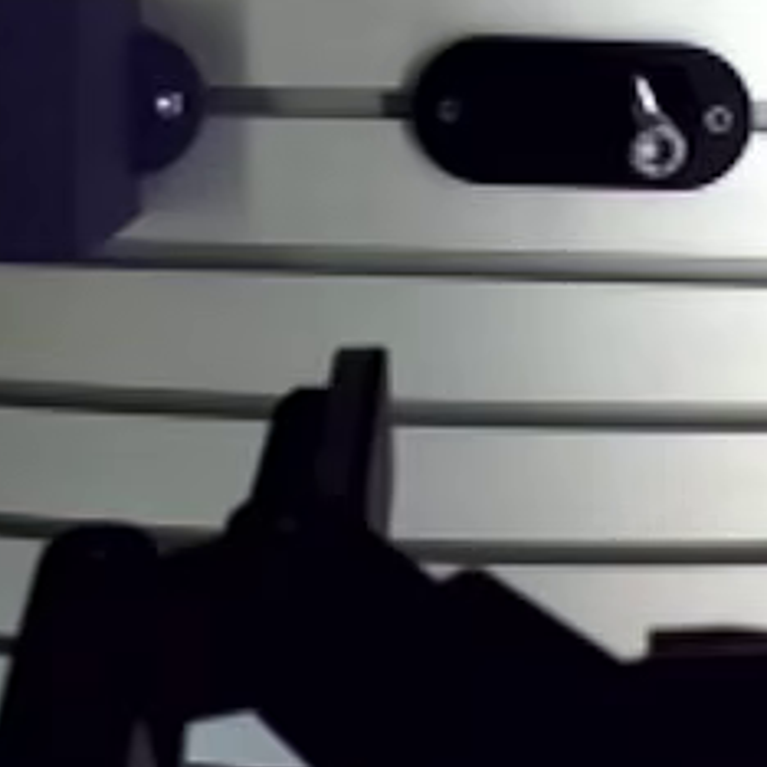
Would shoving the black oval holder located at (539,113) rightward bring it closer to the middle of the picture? No
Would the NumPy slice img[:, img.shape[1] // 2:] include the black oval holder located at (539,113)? Yes
